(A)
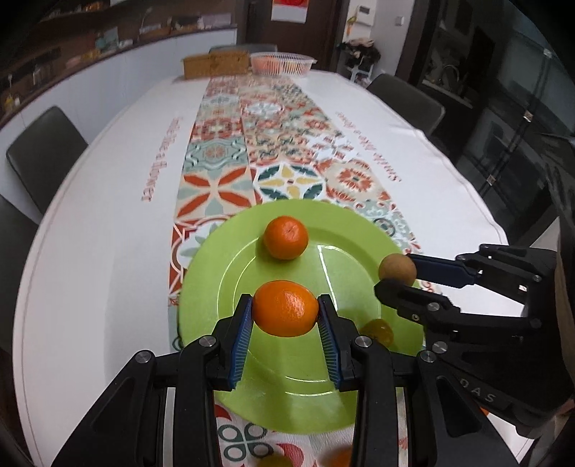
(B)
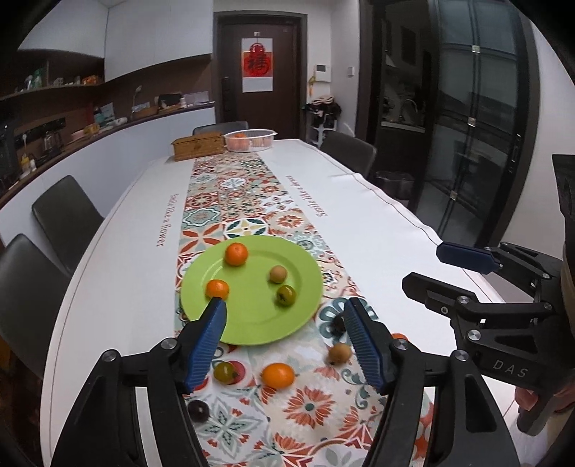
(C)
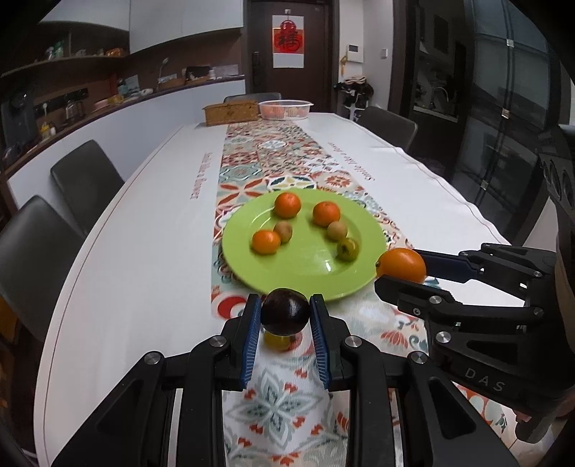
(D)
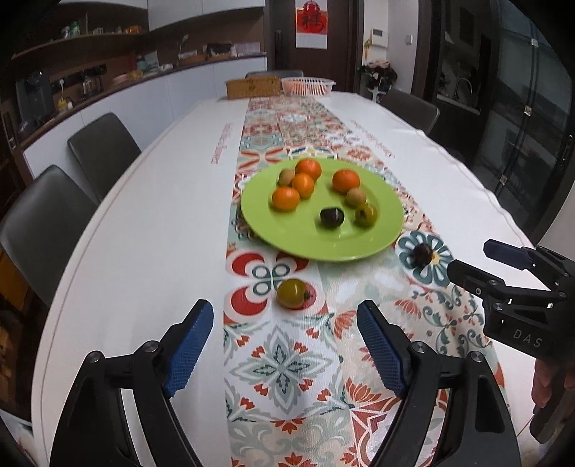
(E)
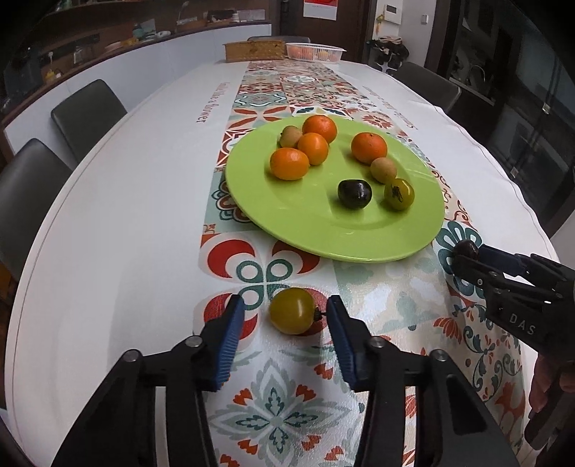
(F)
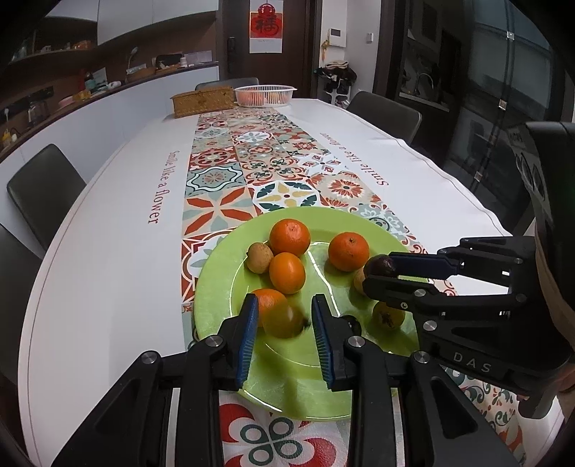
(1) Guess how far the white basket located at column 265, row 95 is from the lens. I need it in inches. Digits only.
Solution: 29.7
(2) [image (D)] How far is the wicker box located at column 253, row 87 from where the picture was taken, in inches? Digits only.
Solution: 33.2
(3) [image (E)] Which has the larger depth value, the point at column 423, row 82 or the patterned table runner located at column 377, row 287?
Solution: point at column 423, row 82
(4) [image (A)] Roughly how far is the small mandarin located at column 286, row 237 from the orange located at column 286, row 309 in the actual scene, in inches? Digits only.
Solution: 3.7
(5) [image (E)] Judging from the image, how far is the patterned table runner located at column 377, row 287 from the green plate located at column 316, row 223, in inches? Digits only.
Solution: 2.6
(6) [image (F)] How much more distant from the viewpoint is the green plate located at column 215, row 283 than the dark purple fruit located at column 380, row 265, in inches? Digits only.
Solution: 1.5
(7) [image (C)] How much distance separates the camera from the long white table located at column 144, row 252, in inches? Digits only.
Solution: 11.8
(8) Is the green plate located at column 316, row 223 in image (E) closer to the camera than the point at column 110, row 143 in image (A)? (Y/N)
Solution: Y
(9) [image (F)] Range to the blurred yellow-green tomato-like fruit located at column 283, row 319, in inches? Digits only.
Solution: 6.2
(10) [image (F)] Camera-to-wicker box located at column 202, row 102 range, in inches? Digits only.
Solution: 28.3
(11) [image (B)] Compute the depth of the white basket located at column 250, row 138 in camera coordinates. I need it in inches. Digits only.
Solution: 37.1
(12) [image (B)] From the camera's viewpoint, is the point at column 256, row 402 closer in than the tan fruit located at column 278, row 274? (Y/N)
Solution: Y
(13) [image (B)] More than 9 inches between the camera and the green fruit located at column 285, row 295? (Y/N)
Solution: Y
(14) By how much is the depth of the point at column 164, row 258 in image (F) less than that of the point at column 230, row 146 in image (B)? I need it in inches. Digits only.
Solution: 30.8
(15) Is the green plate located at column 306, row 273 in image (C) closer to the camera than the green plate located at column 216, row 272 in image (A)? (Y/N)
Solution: N
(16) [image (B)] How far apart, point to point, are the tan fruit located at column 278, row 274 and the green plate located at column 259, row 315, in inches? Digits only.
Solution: 2.8
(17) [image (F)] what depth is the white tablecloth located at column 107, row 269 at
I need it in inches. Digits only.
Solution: 8.4
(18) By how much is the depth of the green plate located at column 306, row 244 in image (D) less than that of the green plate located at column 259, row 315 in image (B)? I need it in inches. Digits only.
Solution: 2.5
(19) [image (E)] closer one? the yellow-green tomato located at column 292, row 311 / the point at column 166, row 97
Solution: yellow-green tomato located at column 292, row 311
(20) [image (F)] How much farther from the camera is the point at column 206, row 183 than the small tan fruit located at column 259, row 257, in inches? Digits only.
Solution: 5.7
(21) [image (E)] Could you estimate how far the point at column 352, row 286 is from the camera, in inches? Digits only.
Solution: 5.9
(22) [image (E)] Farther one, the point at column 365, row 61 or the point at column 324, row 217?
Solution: point at column 365, row 61
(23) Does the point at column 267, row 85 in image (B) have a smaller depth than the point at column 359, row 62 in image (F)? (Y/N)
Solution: N
